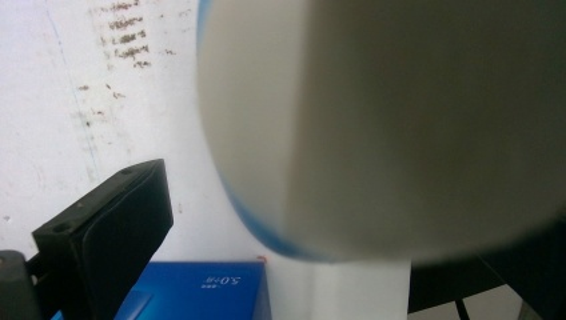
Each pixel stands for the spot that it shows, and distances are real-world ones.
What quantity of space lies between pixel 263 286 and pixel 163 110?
0.19 meters

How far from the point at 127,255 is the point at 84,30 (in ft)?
0.80

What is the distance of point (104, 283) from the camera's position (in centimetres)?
6.3

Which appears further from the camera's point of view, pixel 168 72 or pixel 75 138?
pixel 75 138

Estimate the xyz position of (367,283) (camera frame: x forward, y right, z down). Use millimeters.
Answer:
(288, 86, 124)

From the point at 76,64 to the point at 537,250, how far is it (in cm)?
31.0

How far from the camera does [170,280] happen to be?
26.9 cm

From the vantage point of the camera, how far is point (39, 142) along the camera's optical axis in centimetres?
26.8

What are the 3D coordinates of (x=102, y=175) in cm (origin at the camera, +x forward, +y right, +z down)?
(27.3, -17.1, 1.5)

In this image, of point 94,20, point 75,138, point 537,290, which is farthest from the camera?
point 75,138

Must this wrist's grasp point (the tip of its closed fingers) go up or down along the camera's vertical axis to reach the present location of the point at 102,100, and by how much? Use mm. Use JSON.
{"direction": "up", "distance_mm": 58}

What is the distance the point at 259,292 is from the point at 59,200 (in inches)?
8.58

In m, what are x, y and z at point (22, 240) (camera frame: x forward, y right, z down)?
(0.304, -0.275, 0.086)

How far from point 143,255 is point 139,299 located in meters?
0.21

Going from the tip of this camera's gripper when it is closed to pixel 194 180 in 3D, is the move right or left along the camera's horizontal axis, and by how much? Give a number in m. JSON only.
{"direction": "left", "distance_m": 0.092}

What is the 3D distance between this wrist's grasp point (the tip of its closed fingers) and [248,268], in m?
0.20

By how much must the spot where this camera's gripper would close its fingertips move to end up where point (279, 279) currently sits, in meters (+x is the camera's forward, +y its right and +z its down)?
(0.181, -0.013, 0.116)

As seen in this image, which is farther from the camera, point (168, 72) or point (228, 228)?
point (228, 228)

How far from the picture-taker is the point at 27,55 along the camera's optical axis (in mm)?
244

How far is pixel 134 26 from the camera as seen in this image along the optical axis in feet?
0.76

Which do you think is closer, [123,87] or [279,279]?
[123,87]

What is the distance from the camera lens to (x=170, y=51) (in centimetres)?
23.5

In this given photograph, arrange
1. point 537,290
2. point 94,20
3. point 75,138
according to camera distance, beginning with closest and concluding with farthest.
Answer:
point 537,290 < point 94,20 < point 75,138

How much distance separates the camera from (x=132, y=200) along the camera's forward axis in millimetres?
75

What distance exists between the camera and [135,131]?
0.26m

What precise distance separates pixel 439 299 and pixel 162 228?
407 millimetres

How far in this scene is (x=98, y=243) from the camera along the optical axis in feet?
0.20
